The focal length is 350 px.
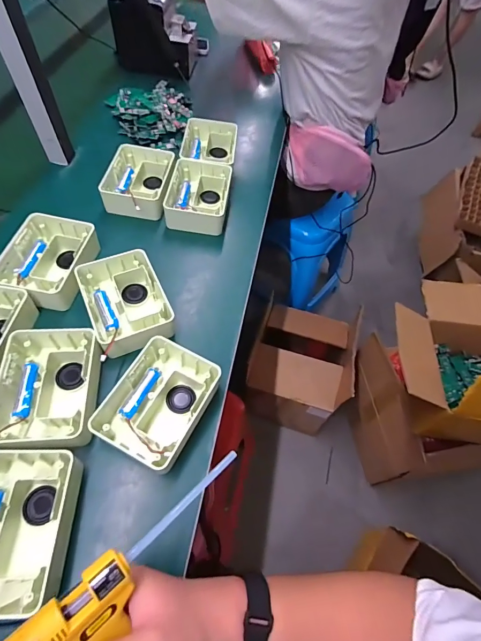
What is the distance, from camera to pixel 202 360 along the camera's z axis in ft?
1.51

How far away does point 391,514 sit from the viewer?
106.8cm

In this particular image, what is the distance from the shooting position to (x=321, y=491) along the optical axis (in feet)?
3.68

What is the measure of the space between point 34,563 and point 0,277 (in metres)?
0.37

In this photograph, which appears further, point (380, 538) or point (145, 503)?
point (380, 538)

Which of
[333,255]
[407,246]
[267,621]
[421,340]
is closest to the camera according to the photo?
[267,621]

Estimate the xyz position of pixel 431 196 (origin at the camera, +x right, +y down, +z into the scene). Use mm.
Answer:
(913, -591, 1672)

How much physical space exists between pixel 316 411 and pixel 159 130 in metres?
0.81

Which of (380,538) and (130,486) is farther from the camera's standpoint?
(380,538)

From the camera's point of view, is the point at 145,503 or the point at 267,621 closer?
the point at 267,621

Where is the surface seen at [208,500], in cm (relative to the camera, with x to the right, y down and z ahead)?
(-5.4, 30.5, 59.3)

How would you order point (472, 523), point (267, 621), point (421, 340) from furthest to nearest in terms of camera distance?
point (472, 523)
point (421, 340)
point (267, 621)

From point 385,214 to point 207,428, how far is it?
203.5cm

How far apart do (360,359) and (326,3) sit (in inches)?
32.83

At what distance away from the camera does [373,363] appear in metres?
0.98

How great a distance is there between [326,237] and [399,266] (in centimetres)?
82.8

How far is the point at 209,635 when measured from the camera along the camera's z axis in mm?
297

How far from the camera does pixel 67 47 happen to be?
91.4cm

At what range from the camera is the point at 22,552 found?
1.217 ft

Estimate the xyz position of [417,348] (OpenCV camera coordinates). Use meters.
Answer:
(0.359, 0.057, 0.711)

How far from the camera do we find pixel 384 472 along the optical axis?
3.351ft

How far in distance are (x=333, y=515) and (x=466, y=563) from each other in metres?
0.36

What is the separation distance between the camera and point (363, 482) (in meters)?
1.12
